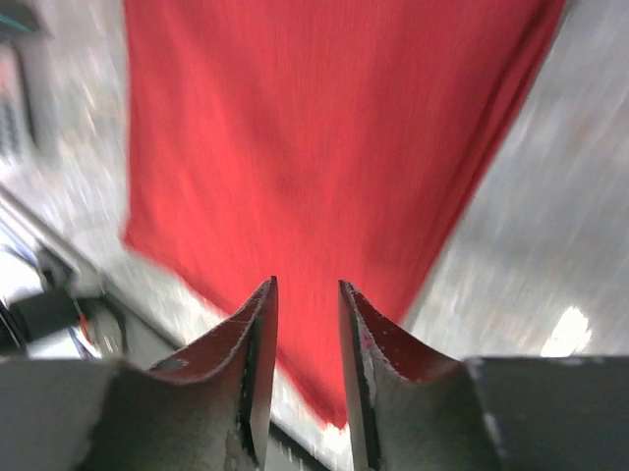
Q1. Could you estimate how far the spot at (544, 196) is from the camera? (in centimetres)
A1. 14.8cm

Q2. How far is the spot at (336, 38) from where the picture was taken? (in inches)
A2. 7.1in

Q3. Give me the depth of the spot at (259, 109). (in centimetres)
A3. 21.8cm

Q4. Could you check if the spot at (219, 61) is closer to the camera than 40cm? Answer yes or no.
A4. Yes

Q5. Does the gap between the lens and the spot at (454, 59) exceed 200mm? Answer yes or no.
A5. No

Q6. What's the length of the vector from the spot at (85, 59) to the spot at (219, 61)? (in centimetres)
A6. 16.6cm

